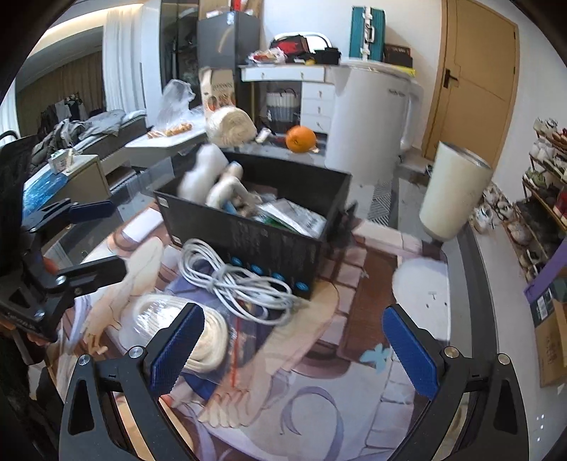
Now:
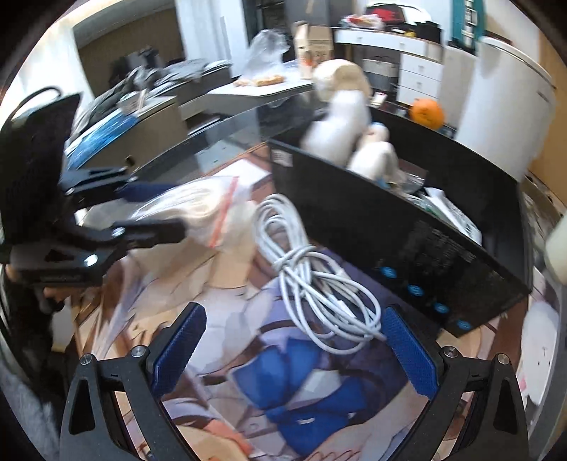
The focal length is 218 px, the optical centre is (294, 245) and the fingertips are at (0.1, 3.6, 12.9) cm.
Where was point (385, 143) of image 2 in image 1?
[231, 178]
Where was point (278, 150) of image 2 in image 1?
[160, 198]
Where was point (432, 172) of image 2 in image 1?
[283, 188]
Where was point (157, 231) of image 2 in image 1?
[97, 271]
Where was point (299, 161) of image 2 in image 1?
[171, 203]
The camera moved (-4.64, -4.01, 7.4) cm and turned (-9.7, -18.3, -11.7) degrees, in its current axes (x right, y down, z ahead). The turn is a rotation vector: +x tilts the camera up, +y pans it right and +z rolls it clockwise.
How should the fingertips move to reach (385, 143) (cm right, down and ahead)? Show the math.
In image 1: (231, 178)
Lens distortion: too large to triangulate
Depth by eye ~ 14.2 cm
Right of the camera ~ 6.9 cm
Down from the camera ~ -7.7 cm
From the fingertips = (right, down, depth) - fingertips = (6.9, -7.7, 14.2) - (0.1, 3.6, 12.9) = (6.8, -11.3, 1.3) cm
Between the fingers? no
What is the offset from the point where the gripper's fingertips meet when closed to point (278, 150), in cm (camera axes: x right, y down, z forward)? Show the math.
In image 1: (160, 198)
Lens distortion: too large to triangulate
Depth by eye ~ 13.1 cm
Right of the camera ~ -1.0 cm
Down from the camera ~ -6.1 cm
From the fingertips = (right, down, depth) - fingertips = (-1.0, -6.1, 13.1) - (0.1, 3.6, 12.9) = (-1.1, -9.7, 0.2) cm
Between the fingers? no
